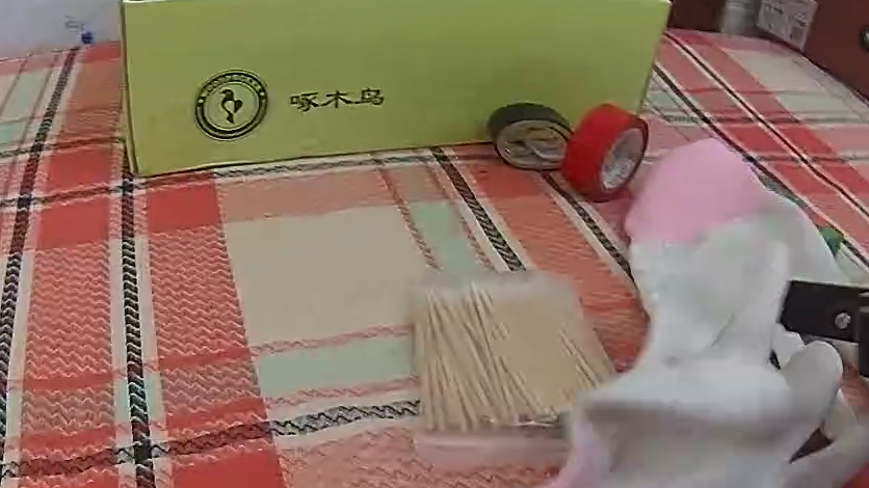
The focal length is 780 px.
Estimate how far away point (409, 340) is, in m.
0.274
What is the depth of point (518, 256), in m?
0.322
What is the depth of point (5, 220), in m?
0.288
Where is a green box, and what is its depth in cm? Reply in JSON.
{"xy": [287, 68], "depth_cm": 31.8}
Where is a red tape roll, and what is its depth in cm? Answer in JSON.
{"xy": [610, 138], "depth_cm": 34.8}
